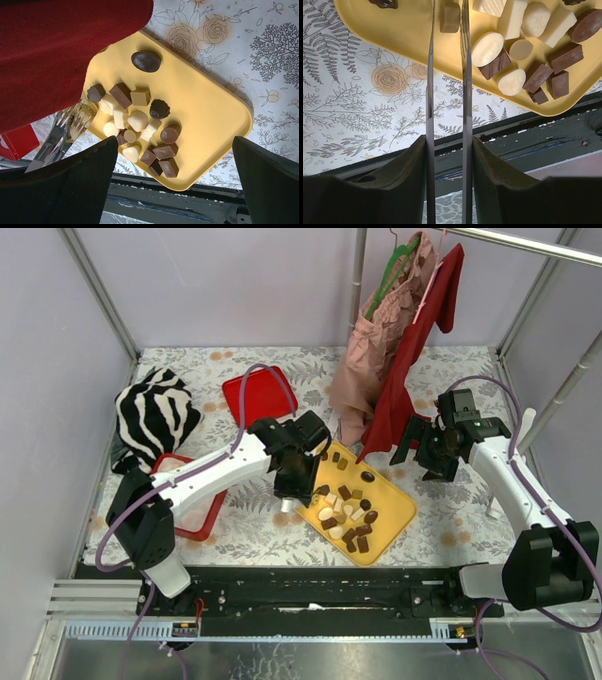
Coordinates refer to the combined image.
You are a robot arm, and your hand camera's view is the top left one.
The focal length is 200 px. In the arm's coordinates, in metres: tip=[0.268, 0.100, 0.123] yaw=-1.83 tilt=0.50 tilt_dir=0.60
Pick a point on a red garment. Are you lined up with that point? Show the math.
Red garment: at (38, 51)
Where the gripper would land: (212, 84)
Gap right in the image ≈ -0.072 m
Gap up in the image ≈ 0.065 m
Image right, in the arm's axes = (cos(yaw), sin(yaw)) = (cos(-1.83), sin(-1.83)) = (-0.256, -0.967)
Image up, in the arm's axes = (-sin(yaw), cos(yaw)) = (0.967, -0.256)
Move = gap right × image right + gap up × image up = -0.072 × (-0.256, -0.967) + 0.065 × (0.967, -0.256) = (0.081, 0.053) m
Goal = tip + move = (0.268, 0.100) + (0.081, 0.053) = (0.349, 0.153) m
Distance to move = √(0.081² + 0.053²) = 0.097 m
Lined up (within 0.02 m)? 0.097 ≥ 0.02, so no
